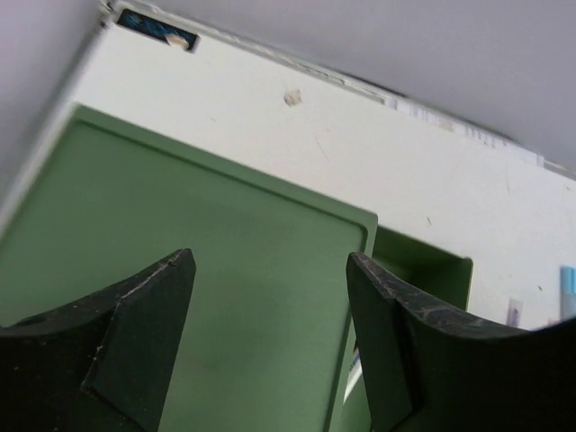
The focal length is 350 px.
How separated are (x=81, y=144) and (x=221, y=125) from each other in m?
0.286

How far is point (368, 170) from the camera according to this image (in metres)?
0.510

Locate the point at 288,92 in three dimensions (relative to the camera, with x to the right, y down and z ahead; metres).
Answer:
(0.011, -0.185, 0.512)

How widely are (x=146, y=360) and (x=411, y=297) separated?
0.256 ft

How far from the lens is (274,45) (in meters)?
0.546

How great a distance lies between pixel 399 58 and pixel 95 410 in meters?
0.574

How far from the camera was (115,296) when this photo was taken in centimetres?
9.4

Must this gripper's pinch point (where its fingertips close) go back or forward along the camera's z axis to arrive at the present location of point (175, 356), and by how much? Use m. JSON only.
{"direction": "back", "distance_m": 0.019}

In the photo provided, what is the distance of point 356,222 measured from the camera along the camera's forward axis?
228mm

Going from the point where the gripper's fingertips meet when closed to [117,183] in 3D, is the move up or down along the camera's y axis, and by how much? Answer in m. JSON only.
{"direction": "up", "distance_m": 0.037}

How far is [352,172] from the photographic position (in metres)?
0.502

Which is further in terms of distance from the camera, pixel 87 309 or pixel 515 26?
pixel 515 26

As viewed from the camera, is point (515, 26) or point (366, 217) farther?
point (515, 26)

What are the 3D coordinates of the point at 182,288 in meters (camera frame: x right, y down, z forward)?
(-0.039, 0.027, 0.138)

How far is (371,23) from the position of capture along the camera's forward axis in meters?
0.481

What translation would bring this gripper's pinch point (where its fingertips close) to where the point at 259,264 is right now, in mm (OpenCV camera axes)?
(-7, 9, 57)

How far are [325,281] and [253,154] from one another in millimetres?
291

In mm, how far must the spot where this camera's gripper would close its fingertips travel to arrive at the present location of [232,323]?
63

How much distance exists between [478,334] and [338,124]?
488 millimetres

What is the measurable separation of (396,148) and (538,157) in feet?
0.993

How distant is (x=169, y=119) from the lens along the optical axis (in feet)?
1.487

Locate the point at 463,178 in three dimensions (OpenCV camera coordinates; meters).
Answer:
(0.287, -0.064, 0.552)

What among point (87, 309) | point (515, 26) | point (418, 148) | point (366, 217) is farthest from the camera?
point (418, 148)

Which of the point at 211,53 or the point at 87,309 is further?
the point at 211,53

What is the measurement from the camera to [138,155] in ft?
0.670

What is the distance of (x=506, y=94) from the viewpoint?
0.541 meters

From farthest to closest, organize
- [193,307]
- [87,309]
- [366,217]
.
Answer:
[366,217] > [193,307] > [87,309]
